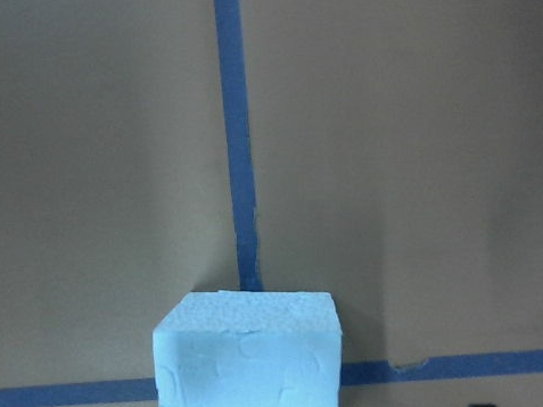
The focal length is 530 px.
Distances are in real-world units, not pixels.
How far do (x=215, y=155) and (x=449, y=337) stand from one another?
0.12 metres

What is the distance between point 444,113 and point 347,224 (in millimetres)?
58

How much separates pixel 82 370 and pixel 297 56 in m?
0.16

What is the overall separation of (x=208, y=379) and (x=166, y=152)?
9.6cm

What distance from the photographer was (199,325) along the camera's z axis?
0.17 metres

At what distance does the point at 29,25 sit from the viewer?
0.710ft

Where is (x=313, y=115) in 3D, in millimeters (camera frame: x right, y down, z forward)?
(17, -35, 213)

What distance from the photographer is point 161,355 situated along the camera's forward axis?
0.17 meters

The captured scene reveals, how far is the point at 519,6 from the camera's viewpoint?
0.680 ft

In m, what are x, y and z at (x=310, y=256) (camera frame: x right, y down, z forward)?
(0.016, 0.022, 0.217)

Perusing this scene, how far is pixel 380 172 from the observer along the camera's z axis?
0.21 m

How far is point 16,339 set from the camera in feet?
0.74

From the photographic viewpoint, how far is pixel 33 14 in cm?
21.6

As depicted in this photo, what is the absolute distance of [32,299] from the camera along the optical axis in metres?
0.22

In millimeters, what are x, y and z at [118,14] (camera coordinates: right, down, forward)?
(-61, -76, 215)

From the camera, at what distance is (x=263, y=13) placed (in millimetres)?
212

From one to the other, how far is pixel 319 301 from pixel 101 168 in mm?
104

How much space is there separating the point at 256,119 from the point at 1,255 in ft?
0.40
